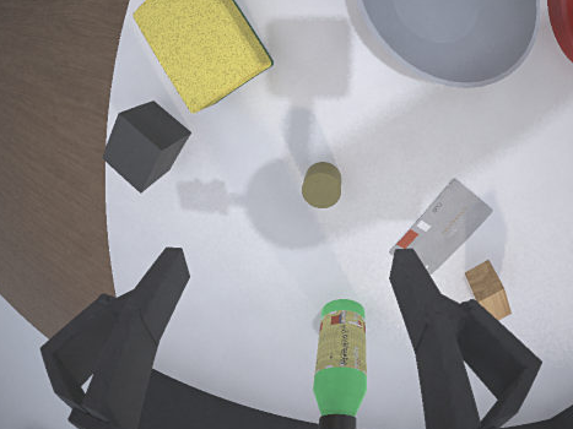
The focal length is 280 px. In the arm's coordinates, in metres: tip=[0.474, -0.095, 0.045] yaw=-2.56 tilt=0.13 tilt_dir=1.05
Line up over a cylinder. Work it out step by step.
Cylinder: pixel (322, 185)
Spot straight below the gripper: (305, 195)
Gap right in the picture ~ 0.011 m
Gap up in the picture ~ 0.008 m
Picture right, in the arm's axes = (cos(yaw), sin(yaw)) = (cos(-2.56), sin(-2.56)) = (-0.836, -0.549)
Picture up, in the arm's axes = (-sin(yaw), cos(yaw)) = (0.549, -0.836)
Move = gap right * picture right + gap up * picture up = 0.011 * (-0.836, -0.549) + 0.008 * (0.549, -0.836) = (-0.005, -0.013) m
Target = tip + move = (0.474, -0.095) + (-0.005, -0.013) = (0.469, -0.108) m
Length of the move = sqrt((-0.005)**2 + (-0.013)**2) = 0.014 m
Lined up to begin with (within 0.02 m)? 0.014 < 0.02, so yes
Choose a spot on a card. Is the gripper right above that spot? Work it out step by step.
Card: pixel (444, 226)
Spot straight below the gripper: (305, 195)
Gap right in the picture ~ 0.115 m
Gap up in the picture ~ -0.033 m
Picture right, in the arm's axes = (cos(yaw), sin(yaw)) = (cos(-2.56), sin(-2.56)) = (-0.836, -0.549)
Picture up, in the arm's axes = (-sin(yaw), cos(yaw)) = (0.549, -0.836)
Move = gap right * picture right + gap up * picture up = 0.115 * (-0.836, -0.549) + (-0.033) * (0.549, -0.836) = (-0.114, -0.036) m
Target = tip + move = (0.474, -0.095) + (-0.114, -0.036) = (0.360, -0.131) m
Length of the move = sqrt((-0.114)**2 + (-0.036)**2) = 0.120 m
Lined up (within 0.02 m)? 0.120 >= 0.02, so no
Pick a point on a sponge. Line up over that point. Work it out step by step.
Sponge: pixel (200, 37)
Spot straight below the gripper: (305, 195)
Gap right in the picture ~ -0.060 m
Gap up in the picture ~ 0.109 m
Picture right, in the arm's axes = (cos(yaw), sin(yaw)) = (cos(-2.56), sin(-2.56)) = (-0.836, -0.549)
Picture up, in the arm's axes = (-sin(yaw), cos(yaw)) = (0.549, -0.836)
Move = gap right * picture right + gap up * picture up = -0.060 * (-0.836, -0.549) + 0.109 * (0.549, -0.836) = (0.110, -0.058) m
Target = tip + move = (0.474, -0.095) + (0.110, -0.058) = (0.584, -0.153) m
Length of the move = sqrt(0.110**2 + (-0.058)**2) = 0.124 m
Lined up to begin with (within 0.02 m)? 0.124 >= 0.02, so no
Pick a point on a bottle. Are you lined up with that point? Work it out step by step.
Bottle: pixel (340, 367)
Spot straight below the gripper: (305, 195)
Gap right in the picture ~ 0.035 m
Gap up in the picture ~ -0.126 m
Picture right, in the arm's axes = (cos(yaw), sin(yaw)) = (cos(-2.56), sin(-2.56)) = (-0.836, -0.549)
Picture up, in the arm's axes = (-sin(yaw), cos(yaw)) = (0.549, -0.836)
Move = gap right * picture right + gap up * picture up = 0.035 * (-0.836, -0.549) + (-0.126) * (0.549, -0.836) = (-0.098, 0.086) m
Target = tip + move = (0.474, -0.095) + (-0.098, 0.086) = (0.376, -0.009) m
Length of the move = sqrt((-0.098)**2 + 0.086**2) = 0.130 m
Lined up (within 0.02 m)? 0.130 >= 0.02, so no
